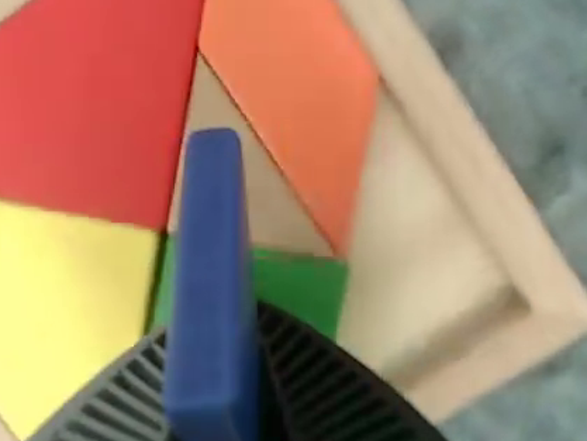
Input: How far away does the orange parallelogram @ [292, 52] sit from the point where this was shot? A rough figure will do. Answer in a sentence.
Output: It's about 11cm away.
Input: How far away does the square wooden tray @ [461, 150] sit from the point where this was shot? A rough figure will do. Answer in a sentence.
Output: It's about 11cm away.
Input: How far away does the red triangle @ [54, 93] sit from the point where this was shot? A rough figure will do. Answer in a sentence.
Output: It's about 11cm away.
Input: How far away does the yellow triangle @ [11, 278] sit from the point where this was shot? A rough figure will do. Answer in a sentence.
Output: It's about 12cm away.
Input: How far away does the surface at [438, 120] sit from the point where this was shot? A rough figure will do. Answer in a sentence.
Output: It's about 11cm away.
